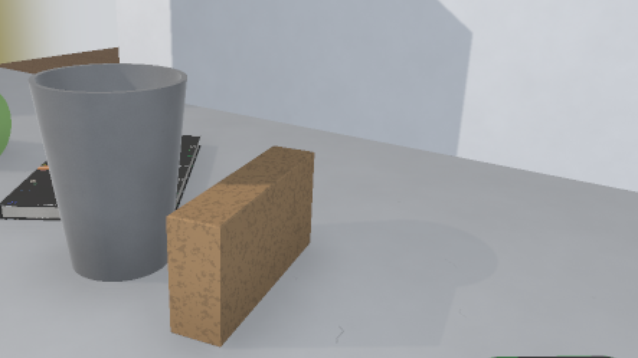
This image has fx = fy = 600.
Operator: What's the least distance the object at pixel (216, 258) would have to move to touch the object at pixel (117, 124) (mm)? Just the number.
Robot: 33
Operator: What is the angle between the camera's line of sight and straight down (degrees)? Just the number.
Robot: 69
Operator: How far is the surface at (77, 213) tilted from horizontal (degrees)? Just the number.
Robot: 83
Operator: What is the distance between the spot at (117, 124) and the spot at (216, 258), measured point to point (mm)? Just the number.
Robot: 86
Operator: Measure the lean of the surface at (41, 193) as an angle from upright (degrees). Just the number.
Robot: 90
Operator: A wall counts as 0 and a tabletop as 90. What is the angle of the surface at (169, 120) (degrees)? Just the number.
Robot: 7
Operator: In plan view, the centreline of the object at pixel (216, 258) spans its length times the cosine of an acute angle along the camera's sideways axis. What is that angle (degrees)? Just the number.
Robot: 70
